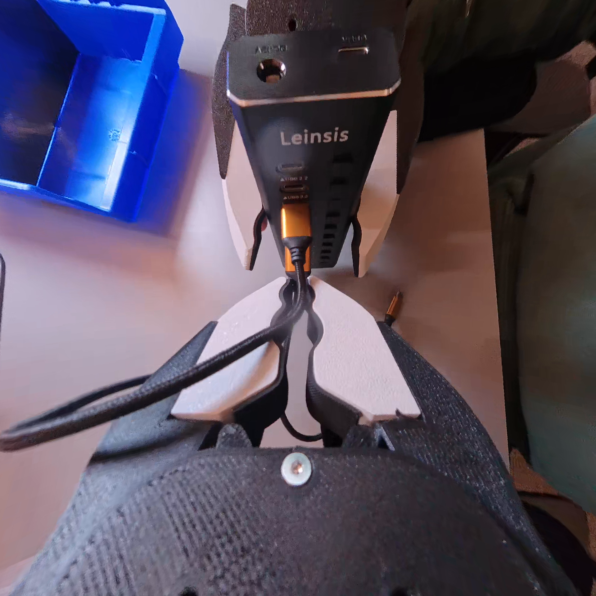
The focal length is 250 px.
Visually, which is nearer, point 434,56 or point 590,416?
point 590,416

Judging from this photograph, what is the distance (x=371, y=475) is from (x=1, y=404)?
43.1 cm

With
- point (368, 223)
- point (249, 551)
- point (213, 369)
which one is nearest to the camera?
point (249, 551)

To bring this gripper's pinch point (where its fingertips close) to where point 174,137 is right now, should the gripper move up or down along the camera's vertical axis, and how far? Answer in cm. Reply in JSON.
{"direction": "up", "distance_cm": 17.3}

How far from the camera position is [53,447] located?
275 millimetres

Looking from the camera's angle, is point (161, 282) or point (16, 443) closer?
point (16, 443)

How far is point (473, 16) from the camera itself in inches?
7.48

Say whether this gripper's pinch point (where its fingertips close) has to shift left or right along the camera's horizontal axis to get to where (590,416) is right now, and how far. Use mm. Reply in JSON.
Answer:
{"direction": "right", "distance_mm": 212}

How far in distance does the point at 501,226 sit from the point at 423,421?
0.953 feet

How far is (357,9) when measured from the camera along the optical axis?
0.359 ft

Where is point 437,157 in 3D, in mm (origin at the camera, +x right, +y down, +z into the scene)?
(140, -141, 251)

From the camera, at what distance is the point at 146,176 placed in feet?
0.845

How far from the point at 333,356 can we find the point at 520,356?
9.81 inches

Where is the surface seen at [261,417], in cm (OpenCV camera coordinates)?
(-1.0, 3.4, 7.1)

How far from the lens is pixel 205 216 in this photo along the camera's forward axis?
274mm

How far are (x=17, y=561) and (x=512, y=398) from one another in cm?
54.2

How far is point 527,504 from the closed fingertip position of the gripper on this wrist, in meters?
0.287

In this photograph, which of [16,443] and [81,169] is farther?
[81,169]

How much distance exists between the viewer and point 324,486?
0.047 m

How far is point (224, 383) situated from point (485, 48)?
1.080ft

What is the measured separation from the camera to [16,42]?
245 millimetres

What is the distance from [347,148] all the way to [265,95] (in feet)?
0.107

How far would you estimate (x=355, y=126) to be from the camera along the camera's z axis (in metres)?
0.080

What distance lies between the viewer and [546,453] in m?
0.214

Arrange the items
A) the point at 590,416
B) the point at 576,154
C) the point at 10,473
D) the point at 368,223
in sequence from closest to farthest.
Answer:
the point at 368,223 → the point at 590,416 → the point at 576,154 → the point at 10,473

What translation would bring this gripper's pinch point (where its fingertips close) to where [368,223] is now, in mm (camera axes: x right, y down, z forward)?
(42, -35, 5)

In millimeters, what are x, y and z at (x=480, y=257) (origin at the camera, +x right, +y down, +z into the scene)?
(176, -39, 241)
